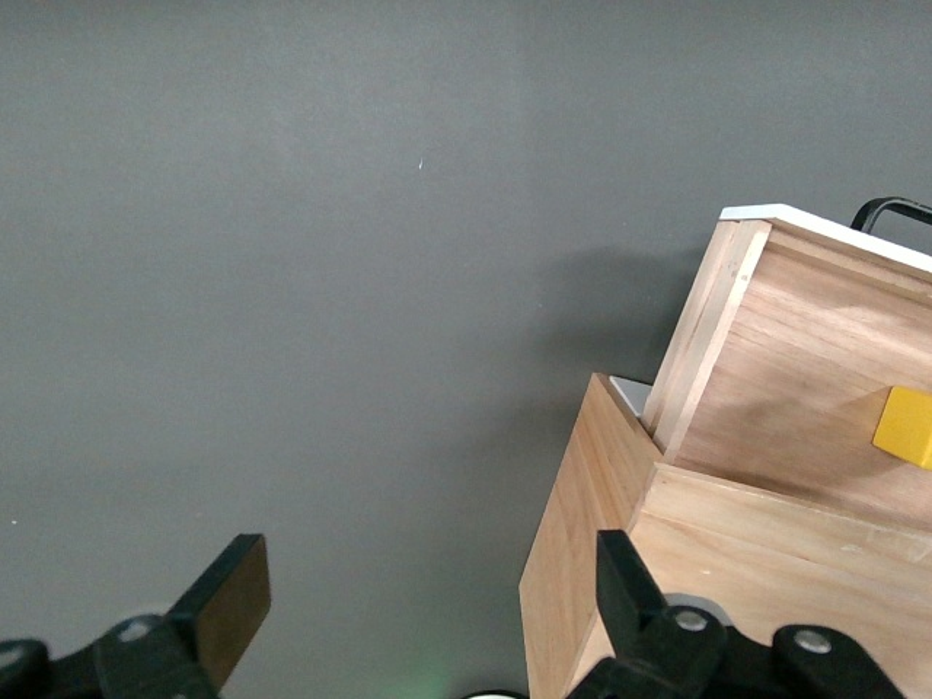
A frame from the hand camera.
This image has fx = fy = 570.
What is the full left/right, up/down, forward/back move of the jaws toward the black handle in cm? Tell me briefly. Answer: 29.1 centimetres to the right, 14.3 centimetres up and 21.8 centimetres forward.
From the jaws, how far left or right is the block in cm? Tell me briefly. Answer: 32.1 centimetres to the right.
